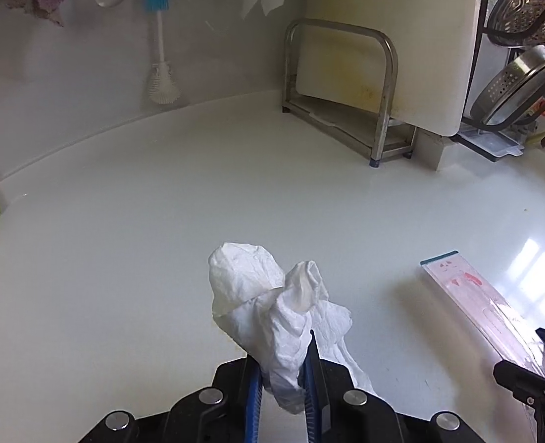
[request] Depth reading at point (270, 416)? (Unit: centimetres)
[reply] Point (270, 416) sits about 14.9 centimetres away.
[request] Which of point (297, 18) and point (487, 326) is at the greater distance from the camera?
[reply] Point (297, 18) is further away.
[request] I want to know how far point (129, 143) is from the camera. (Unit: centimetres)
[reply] About 39.8 centimetres.
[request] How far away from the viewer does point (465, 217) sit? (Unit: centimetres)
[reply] Depth: 29.5 centimetres.
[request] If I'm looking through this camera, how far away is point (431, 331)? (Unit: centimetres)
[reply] Its depth is about 19.0 centimetres.
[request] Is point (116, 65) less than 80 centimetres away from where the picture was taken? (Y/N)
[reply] Y
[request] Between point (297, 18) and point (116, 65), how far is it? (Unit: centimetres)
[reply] ~28.0 centimetres
